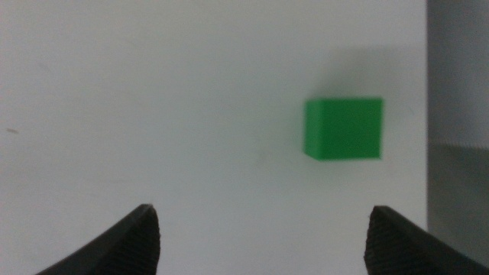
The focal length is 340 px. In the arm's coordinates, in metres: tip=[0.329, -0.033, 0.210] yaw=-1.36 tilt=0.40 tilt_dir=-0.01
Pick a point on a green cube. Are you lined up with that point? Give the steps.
Green cube: pixel (344, 119)
Spot straight below the gripper: (231, 183)
Gap right in the image ≈ 0.082 m
Gap up in the image ≈ 0.052 m
Image right, in the arm's axes = (cos(yaw), sin(yaw)) = (cos(-1.36), sin(-1.36)) = (0.209, -0.978)
Image up, in the arm's axes = (-sin(yaw), cos(yaw)) = (0.978, 0.209)
Move = gap right × image right + gap up × image up = 0.082 × (0.209, -0.978) + 0.052 × (0.978, 0.209) = (0.068, -0.069) m
Goal = tip + move = (0.329, -0.033) + (0.068, -0.069) = (0.397, -0.102) m
Length of the move = √(0.068² + (-0.069)²) = 0.097 m
Lined up (within 0.02 m)? 0.097 ≥ 0.02, so no
